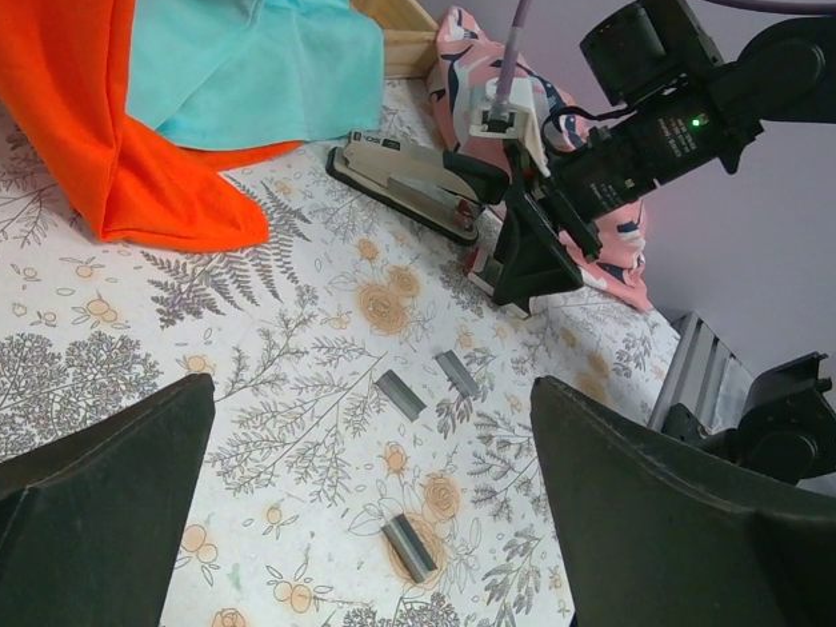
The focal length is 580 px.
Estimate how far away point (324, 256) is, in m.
0.427
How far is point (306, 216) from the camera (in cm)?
43.9
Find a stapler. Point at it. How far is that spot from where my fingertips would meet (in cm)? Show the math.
Where the fingertips would meet: pixel (373, 385), depth: about 14.9 cm
Stapler: pixel (439, 186), depth: about 49.5 cm
Ahead = object depth - fingertip depth = 49.5 - 14.9 = 34.6 cm
Right of the fingertips: about 5.2 cm
Down from the fingertips: about -12.8 cm
Straight-line distance = sqrt(ahead^2 + right^2 + down^2) = sqrt(34.6^2 + 5.2^2 + (-12.8)^2) = 37.3 cm
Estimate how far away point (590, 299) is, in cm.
61.0
